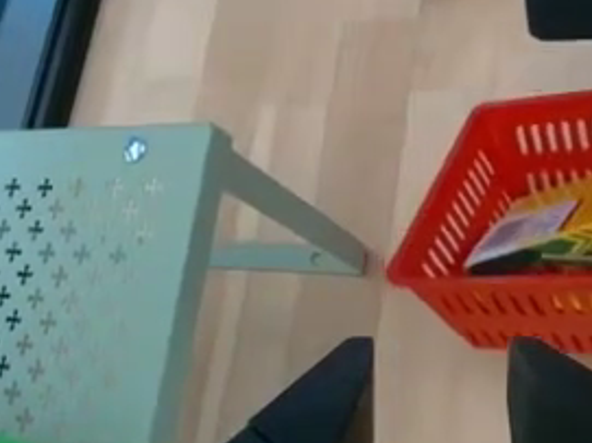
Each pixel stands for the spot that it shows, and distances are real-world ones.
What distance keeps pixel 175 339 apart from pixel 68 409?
4.2 centimetres

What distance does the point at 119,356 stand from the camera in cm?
22.6

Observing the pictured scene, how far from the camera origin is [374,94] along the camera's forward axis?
1.301 ft

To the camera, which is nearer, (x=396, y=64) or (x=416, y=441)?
(x=416, y=441)

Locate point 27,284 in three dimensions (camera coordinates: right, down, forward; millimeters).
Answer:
(-91, 22, 253)

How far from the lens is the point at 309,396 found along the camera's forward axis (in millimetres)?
82

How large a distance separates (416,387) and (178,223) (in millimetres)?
161

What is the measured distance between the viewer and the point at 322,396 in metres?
0.082

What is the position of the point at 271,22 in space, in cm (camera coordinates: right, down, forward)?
(-1.4, -12.3, 44.6)

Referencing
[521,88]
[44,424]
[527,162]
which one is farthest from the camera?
[521,88]

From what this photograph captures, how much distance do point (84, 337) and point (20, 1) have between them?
6.485 ft

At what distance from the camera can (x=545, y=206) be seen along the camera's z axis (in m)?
0.286

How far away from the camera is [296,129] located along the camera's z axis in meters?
0.413

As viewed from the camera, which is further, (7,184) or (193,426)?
(193,426)

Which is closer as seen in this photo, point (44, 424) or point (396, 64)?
point (44, 424)

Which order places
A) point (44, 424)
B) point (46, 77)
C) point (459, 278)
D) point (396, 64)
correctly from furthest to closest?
point (46, 77)
point (396, 64)
point (459, 278)
point (44, 424)

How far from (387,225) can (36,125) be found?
0.252 metres

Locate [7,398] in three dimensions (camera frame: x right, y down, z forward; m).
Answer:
(-0.094, 0.058, 0.241)

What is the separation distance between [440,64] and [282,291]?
15.0 centimetres

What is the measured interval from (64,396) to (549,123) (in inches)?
8.35

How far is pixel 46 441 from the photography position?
22.8cm

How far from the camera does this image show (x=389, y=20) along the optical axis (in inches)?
16.07

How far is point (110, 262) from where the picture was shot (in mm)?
239
